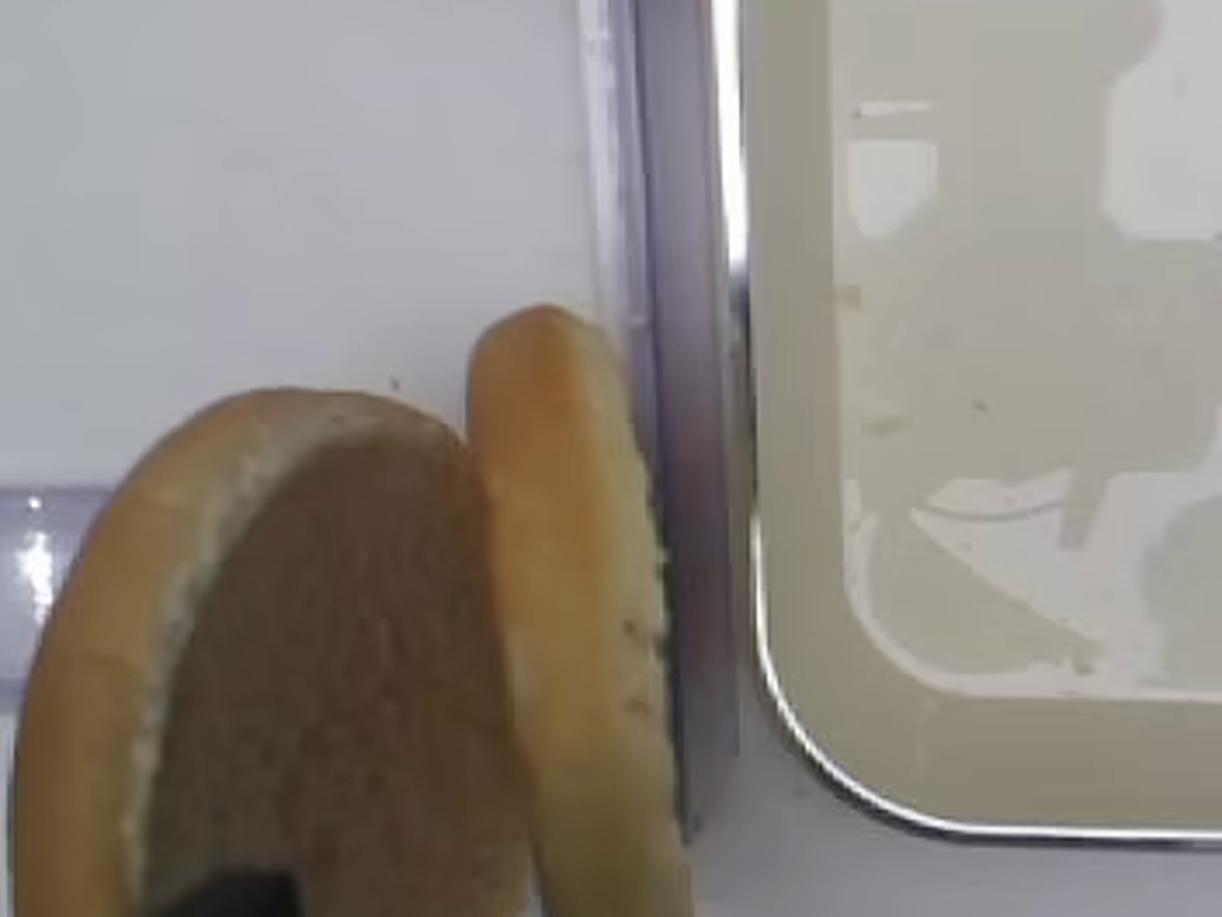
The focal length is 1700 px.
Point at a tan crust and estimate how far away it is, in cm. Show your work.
Location: (553, 428)
Endpoints: (518, 722), (665, 699)
Size in the image = sqrt((665 - 518)^2 + (722 - 699)^2) = 149 px
True size: about 1.4 cm
Depth = focal length * true size / size in the image = 1700 * 1.4 / 149 = 16.0 cm
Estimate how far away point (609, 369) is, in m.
0.180
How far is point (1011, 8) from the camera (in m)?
0.210
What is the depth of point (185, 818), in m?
0.164
